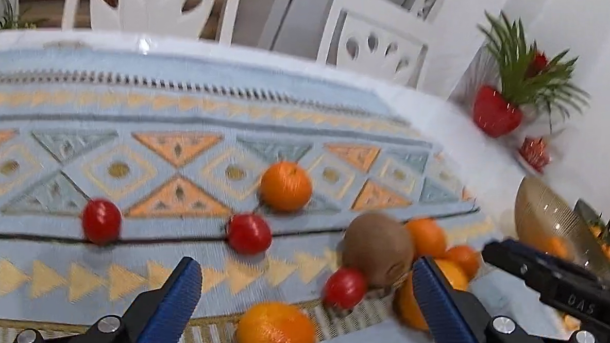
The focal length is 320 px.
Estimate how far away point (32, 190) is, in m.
0.169
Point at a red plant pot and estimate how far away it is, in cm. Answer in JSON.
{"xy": [494, 116], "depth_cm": 73.1}
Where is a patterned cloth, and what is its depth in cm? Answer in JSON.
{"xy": [85, 109], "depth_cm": 24.3}
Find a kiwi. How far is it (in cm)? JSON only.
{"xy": [377, 246], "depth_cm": 21.4}
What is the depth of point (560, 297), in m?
0.134
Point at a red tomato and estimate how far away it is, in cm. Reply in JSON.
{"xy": [248, 233], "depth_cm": 20.7}
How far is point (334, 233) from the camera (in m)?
0.268
